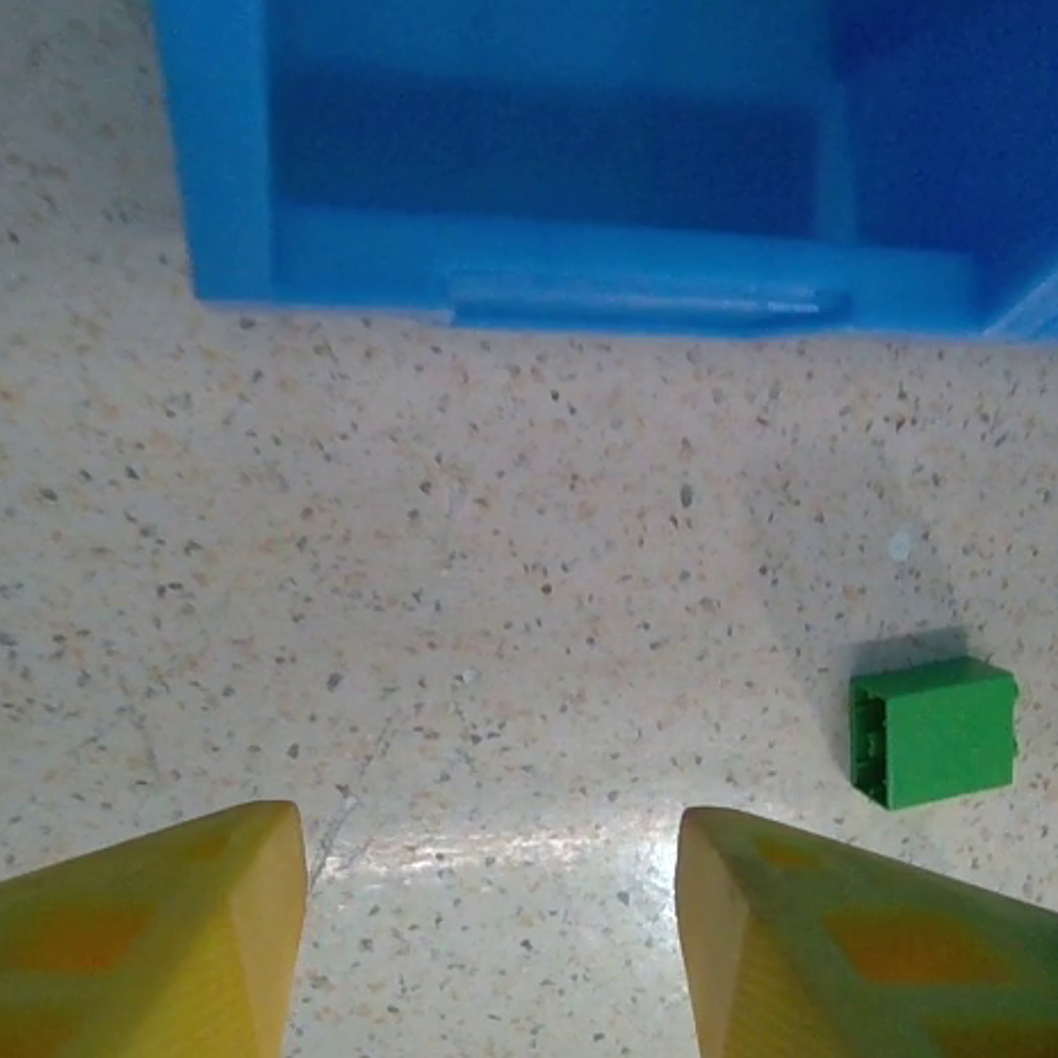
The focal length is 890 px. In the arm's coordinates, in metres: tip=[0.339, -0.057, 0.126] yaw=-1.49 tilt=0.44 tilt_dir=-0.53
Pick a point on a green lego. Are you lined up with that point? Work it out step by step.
Green lego: pixel (929, 723)
Where the gripper would land: (363, 620)
Error right in the picture ≈ 0.141 m
Error up in the picture ≈ -0.031 m
Picture right, in the arm's axes = (cos(yaw), sin(yaw)) = (cos(-1.49), sin(-1.49)) = (0.081, -0.997)
Picture up, in the arm's axes = (-sin(yaw), cos(yaw)) = (0.997, 0.081)
Move = error right × picture right + error up × picture up = 0.141 × (0.081, -0.997) + (-0.031) × (0.997, 0.081) = (-0.019, -0.143) m
New position = tip + move = (0.339, -0.057) + (-0.019, -0.143) = (0.320, -0.200) m
Length of the move = √((-0.019)² + (-0.143)²) = 0.144 m
Lined up (within 0.02 m)? 0.144 ≥ 0.02, so no
